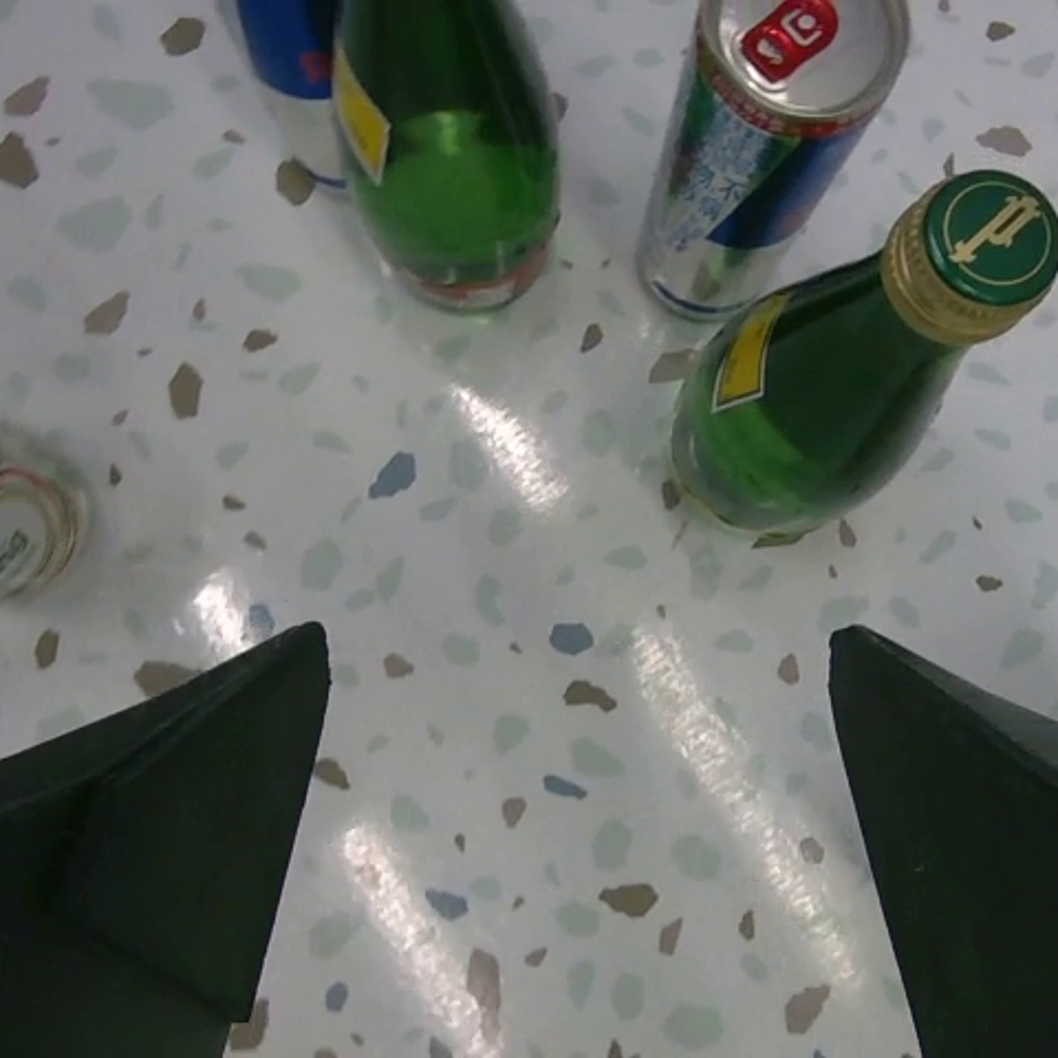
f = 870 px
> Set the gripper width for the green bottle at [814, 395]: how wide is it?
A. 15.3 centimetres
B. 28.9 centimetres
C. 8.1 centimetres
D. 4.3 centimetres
D
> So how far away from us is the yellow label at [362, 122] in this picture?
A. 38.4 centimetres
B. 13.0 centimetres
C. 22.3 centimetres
C
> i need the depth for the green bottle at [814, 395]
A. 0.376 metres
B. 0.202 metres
B
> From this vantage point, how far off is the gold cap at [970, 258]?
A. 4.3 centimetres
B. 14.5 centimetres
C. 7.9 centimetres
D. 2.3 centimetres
B
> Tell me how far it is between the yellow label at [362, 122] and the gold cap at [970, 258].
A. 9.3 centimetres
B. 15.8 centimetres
B
